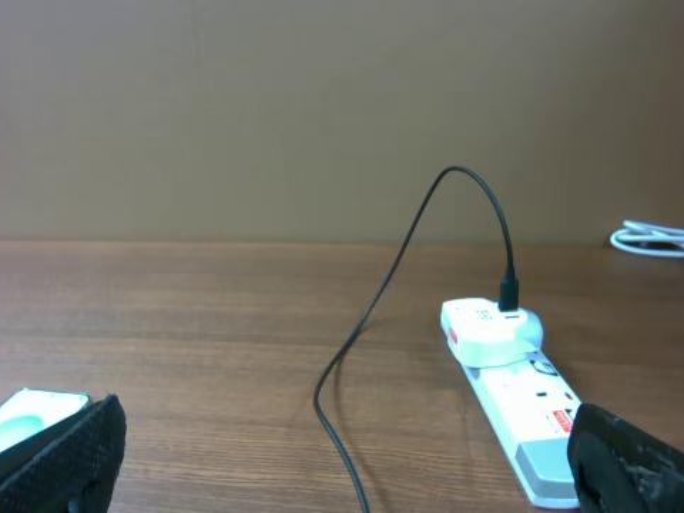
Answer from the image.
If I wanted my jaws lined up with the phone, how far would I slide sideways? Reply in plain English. I'd say 24.2 cm to the left.
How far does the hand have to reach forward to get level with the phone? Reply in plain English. Still 19.6 cm.
